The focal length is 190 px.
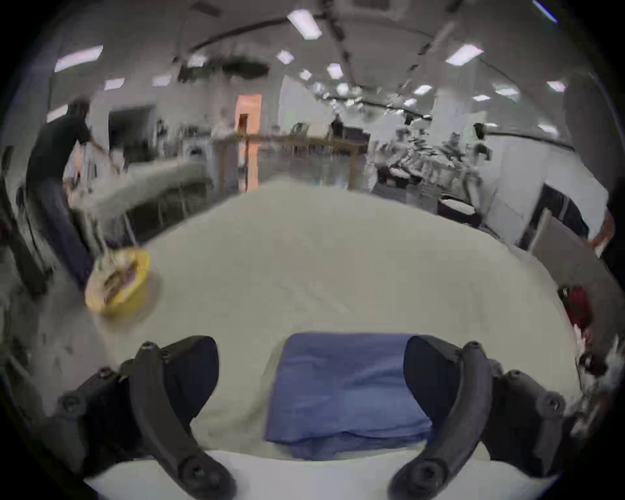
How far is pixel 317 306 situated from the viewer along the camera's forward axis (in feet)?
1.167

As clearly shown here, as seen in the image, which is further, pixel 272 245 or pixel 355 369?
pixel 272 245

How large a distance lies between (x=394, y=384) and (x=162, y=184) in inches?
66.11

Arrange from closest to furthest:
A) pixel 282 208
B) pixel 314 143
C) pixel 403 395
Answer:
1. pixel 403 395
2. pixel 282 208
3. pixel 314 143

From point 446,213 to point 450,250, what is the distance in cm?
210.8

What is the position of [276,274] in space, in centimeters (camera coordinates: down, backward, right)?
(5.7, -42.8, -8.6)

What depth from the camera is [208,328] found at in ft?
0.977

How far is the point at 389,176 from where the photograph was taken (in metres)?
3.290

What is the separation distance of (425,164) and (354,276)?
484.1 cm

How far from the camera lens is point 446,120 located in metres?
3.543

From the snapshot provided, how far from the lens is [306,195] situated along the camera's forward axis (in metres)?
0.938

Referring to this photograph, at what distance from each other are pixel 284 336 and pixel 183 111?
25.682ft

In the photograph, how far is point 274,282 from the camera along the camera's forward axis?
41.0cm

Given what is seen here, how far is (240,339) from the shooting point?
0.960 feet

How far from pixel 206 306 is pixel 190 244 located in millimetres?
288

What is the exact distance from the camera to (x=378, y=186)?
3.369m

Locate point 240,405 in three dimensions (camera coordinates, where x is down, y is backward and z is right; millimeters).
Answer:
(230, -197, -108)

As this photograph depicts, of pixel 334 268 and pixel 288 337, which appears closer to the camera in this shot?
pixel 288 337

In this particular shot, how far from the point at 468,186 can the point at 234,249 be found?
2910 millimetres

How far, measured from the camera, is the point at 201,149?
185.7cm

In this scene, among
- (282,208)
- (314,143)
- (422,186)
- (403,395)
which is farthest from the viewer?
(422,186)

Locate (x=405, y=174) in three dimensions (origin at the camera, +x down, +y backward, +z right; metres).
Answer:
(-1.502, -3.178, 1.824)

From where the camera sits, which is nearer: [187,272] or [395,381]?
[395,381]
